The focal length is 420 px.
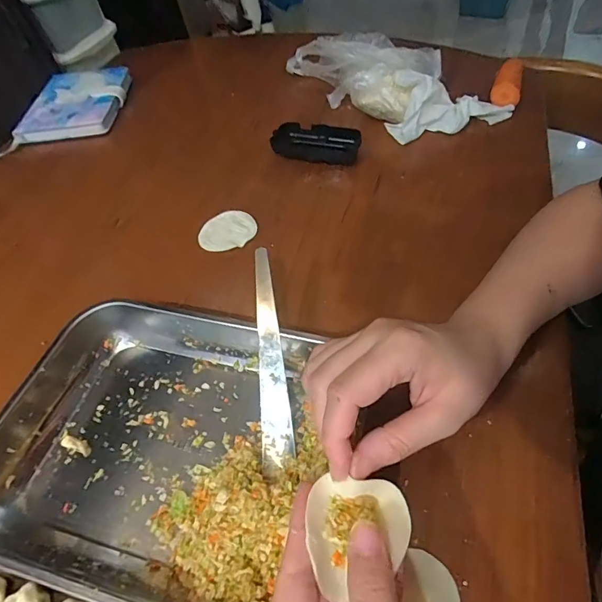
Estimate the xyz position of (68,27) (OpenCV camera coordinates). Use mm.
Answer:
(-812, -969, 1498)

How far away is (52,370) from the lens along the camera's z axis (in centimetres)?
40.7

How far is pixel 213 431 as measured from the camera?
33.5 centimetres

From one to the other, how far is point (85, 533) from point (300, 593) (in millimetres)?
181

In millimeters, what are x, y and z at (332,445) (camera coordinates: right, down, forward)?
(18, 74, 220)

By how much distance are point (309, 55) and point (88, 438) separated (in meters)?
0.51

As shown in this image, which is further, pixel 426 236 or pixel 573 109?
pixel 573 109

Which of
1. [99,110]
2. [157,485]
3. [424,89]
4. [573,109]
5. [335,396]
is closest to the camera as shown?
[335,396]

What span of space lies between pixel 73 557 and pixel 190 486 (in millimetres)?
73

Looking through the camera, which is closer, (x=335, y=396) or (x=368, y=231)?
(x=335, y=396)

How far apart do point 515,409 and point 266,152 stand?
40.7 centimetres

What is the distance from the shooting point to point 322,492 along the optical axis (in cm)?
23.3

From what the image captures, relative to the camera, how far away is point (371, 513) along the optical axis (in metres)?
0.22

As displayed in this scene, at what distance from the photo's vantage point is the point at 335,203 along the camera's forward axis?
471 millimetres

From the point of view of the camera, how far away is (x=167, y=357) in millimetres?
378

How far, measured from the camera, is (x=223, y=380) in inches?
14.13

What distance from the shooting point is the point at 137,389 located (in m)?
0.37

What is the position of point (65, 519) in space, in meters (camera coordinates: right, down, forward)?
(-0.160, 0.149, 0.316)

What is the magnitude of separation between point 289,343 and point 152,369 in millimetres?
129

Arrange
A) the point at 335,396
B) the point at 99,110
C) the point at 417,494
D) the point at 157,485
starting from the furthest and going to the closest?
the point at 99,110, the point at 157,485, the point at 417,494, the point at 335,396

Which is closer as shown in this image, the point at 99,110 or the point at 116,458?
the point at 116,458

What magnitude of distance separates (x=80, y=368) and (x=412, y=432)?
29.0cm

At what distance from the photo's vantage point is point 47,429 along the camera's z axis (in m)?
0.35
